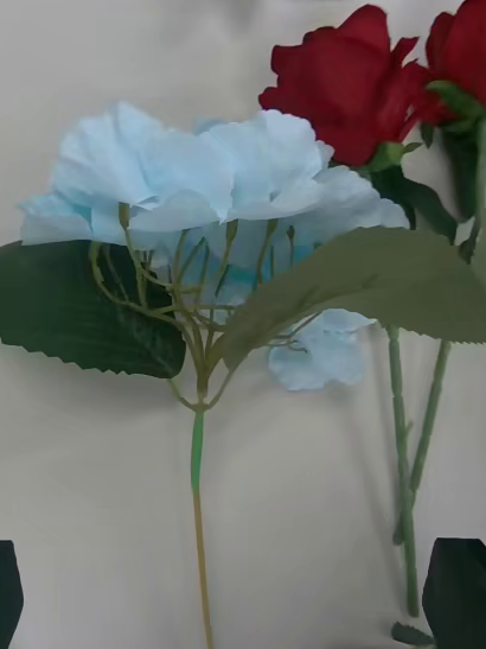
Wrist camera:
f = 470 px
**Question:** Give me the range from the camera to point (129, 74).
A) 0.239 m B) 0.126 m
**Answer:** A) 0.239 m

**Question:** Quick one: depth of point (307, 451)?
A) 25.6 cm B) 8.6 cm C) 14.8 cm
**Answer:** A) 25.6 cm

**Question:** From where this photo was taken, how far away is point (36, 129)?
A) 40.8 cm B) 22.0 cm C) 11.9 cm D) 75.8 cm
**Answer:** B) 22.0 cm

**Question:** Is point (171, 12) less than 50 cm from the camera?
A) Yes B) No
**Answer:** A) Yes

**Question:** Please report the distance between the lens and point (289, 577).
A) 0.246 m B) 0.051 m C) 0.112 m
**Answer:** A) 0.246 m

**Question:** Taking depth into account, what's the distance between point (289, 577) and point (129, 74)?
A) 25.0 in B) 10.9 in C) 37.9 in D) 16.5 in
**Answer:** B) 10.9 in

